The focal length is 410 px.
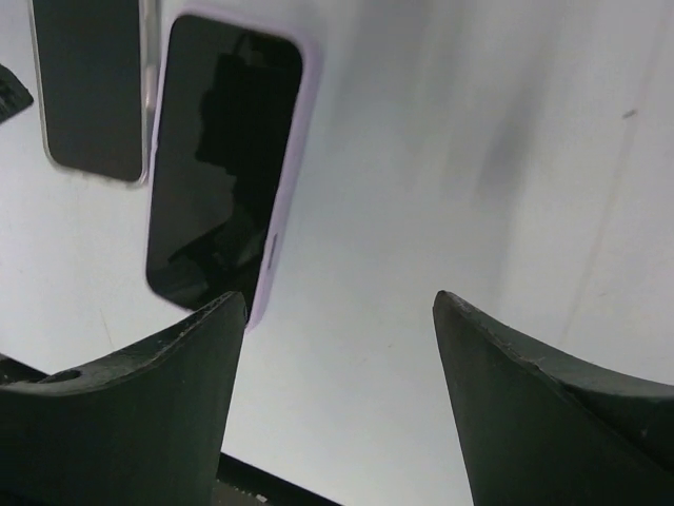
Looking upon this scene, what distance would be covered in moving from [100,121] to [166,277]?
0.295ft

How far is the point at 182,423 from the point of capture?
91mm

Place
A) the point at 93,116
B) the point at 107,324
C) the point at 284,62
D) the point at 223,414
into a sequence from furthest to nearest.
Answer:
the point at 107,324 > the point at 93,116 > the point at 284,62 > the point at 223,414

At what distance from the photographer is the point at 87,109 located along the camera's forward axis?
0.217 meters

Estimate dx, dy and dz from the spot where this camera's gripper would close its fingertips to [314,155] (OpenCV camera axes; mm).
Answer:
(-11, -60, 45)

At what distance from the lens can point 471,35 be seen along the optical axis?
158 millimetres

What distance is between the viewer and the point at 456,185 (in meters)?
0.175

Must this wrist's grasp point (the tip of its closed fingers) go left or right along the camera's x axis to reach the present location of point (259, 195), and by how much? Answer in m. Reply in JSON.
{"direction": "left", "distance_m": 0.038}

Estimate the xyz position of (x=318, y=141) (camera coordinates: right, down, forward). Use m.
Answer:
(-0.010, -0.049, 0.192)

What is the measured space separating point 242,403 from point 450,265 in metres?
0.159

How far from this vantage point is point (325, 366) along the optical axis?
0.737 ft

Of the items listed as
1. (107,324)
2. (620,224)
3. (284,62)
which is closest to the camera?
(620,224)

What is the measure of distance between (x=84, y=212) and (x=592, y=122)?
0.901 ft

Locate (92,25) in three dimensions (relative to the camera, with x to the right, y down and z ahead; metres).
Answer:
(-0.123, -0.108, 0.202)

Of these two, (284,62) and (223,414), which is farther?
(284,62)

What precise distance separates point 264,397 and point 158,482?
17.4cm

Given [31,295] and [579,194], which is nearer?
[579,194]

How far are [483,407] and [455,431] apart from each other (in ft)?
0.419

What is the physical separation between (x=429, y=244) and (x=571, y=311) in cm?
6.7

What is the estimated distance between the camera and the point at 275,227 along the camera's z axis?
0.680ft

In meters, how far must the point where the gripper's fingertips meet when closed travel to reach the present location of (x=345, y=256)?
0.054

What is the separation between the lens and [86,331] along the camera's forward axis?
0.940 ft

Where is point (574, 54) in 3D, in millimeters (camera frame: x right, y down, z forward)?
(86, -70, 149)

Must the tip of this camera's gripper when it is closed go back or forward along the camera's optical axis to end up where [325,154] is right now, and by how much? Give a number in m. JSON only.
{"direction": "forward", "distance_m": 0.043}

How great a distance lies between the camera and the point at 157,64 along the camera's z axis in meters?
0.204

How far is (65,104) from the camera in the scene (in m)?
0.221
